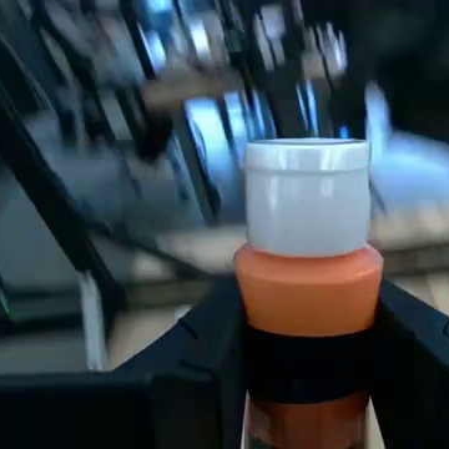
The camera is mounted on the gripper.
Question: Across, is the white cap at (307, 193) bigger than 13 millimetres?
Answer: yes

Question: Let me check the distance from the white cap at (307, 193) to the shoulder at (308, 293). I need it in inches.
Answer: The distance is about 0.7 inches.

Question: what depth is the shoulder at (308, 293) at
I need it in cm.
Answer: I'd estimate 7.6 centimetres.

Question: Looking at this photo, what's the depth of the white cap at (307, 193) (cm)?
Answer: Somewhere near 7.7 centimetres.

